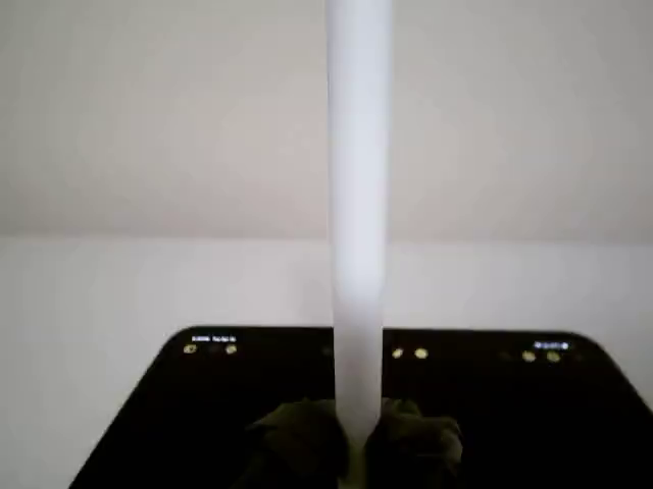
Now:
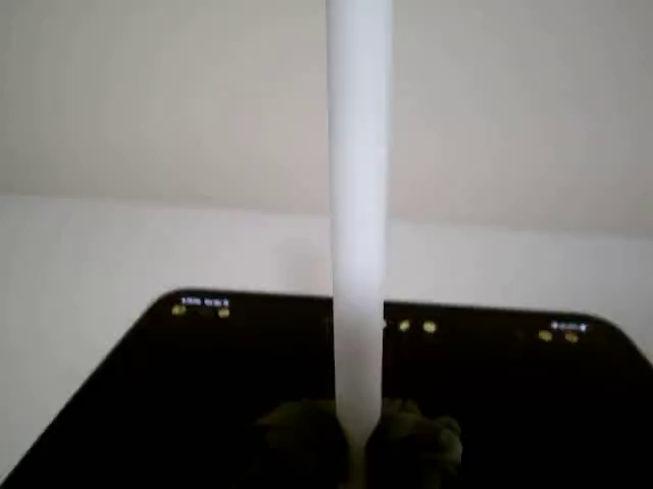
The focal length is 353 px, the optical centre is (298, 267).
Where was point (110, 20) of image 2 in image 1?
[108, 71]
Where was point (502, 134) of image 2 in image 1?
[484, 155]
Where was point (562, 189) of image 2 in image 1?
[546, 203]
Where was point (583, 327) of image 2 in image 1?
[564, 346]
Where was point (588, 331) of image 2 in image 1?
[570, 349]
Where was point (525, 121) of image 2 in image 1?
[506, 142]
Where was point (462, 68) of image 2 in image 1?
[442, 97]
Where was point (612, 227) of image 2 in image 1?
[598, 235]
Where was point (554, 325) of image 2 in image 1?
[537, 345]
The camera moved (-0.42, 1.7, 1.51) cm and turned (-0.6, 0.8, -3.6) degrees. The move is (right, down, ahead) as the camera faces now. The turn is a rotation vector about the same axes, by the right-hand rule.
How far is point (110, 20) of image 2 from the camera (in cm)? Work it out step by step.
Same point in image 1: (108, 71)
Lens distortion: small
Corrected for the turn = (108, 71) rotated by (0.6, -0.8, 3.6) degrees = (113, 53)
Shift in y = 53 - 20 = 33 px
Pixels from centre = 53 - 267 = -214 px
Depth = (focal length × move down - pixels from centre × move ahead) / shift = (353 × 1.7 - (-214) × 1.51) / 33 = (600.1 - (-323.14)) / 33 = 923.24 / 33 = 28.0 cm
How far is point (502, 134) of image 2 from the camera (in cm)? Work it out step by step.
Same point in image 1: (484, 155)
Lens distortion: small
Corrected for the turn = (484, 155) rotated by (0.6, -0.8, 3.6) degrees = (485, 163)
Shift in y = 163 - 134 = 29 px
Pixels from centre = 163 - 267 = -104 px
Depth = (focal length × move down - pixels from centre × move ahead) / shift = (353 × 1.7 - (-104) × 1.51) / 29 = (600.1 - (-157.04)) / 29 = 757.14 / 29 = 26.1 cm
